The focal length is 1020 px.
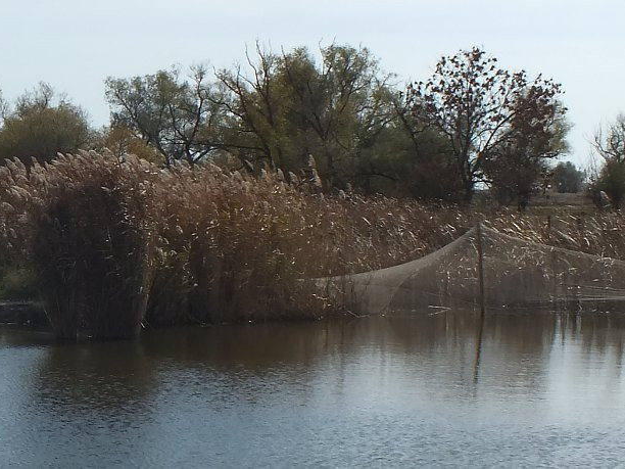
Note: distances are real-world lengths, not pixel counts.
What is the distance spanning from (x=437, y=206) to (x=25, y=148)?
27.7 meters

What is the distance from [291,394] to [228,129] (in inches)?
1654

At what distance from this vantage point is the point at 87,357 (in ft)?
43.1

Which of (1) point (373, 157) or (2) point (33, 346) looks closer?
(2) point (33, 346)

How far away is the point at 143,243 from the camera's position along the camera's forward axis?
14891mm

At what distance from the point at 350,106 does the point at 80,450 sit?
138ft

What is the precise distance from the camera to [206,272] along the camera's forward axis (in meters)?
16.9

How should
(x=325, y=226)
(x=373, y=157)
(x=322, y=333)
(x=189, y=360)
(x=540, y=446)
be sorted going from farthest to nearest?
(x=373, y=157) > (x=325, y=226) > (x=322, y=333) > (x=189, y=360) > (x=540, y=446)

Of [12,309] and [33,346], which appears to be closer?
[33,346]

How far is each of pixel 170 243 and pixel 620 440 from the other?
9087 millimetres

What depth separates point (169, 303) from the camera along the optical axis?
16.4m

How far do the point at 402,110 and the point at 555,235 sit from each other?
82.2 feet

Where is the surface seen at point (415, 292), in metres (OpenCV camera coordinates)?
(1.94, 1.10, 19.32)

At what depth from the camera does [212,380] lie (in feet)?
38.2

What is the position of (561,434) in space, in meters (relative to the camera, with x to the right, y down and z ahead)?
(2.25, 1.81, 9.26)

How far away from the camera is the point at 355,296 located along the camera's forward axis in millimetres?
18456

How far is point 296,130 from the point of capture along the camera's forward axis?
48529 millimetres

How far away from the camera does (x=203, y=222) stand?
16.8 meters

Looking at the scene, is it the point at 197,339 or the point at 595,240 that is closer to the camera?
the point at 197,339

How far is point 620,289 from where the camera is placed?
1985cm

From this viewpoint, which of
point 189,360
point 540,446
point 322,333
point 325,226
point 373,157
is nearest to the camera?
point 540,446

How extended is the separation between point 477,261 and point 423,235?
3005mm

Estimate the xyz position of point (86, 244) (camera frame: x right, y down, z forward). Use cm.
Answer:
(-328, 15, 1479)
